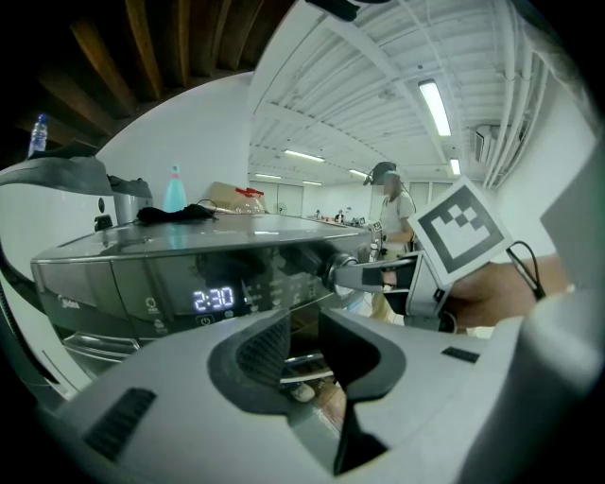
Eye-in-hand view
Q1. Locate the display and estimate the distance from the camera (feet).
A1. <214, 299>, 0.4 feet

Q2. Is there a dial in view? (Y/N)
A2. Y

